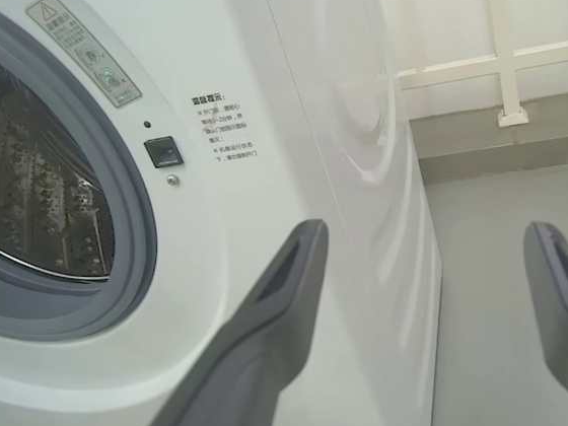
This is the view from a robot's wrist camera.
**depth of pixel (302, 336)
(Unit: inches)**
3.4 inches.

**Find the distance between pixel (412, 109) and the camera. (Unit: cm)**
It's about 113.1 centimetres away.

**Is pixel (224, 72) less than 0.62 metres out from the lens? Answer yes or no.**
yes

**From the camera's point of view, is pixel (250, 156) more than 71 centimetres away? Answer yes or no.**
no

